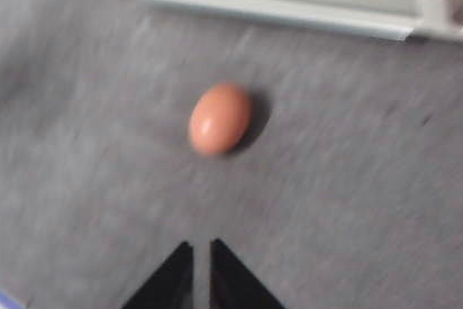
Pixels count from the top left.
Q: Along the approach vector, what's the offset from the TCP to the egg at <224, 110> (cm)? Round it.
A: 25 cm
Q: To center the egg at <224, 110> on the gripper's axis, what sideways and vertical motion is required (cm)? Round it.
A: 2 cm right; 5 cm down
